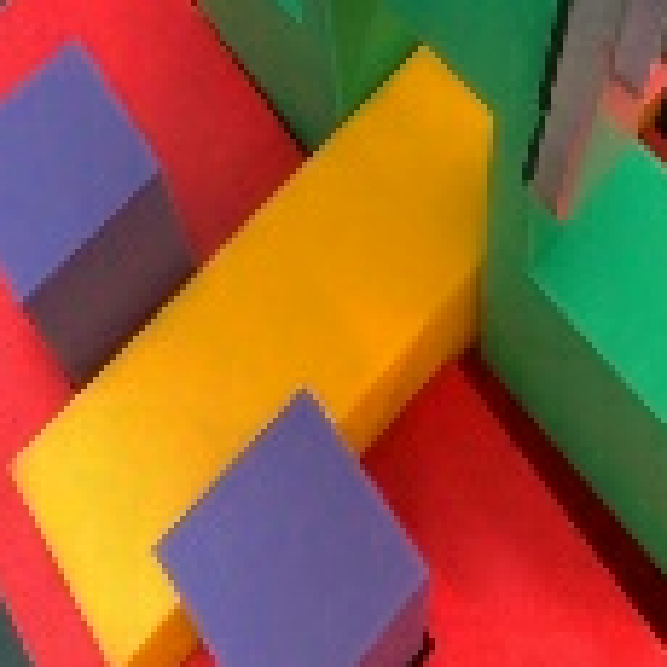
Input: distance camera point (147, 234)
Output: 0.170 metres.
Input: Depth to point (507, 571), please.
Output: 0.190 metres.
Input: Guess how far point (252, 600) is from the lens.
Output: 0.139 metres.
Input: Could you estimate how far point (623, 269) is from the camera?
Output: 0.168 metres.
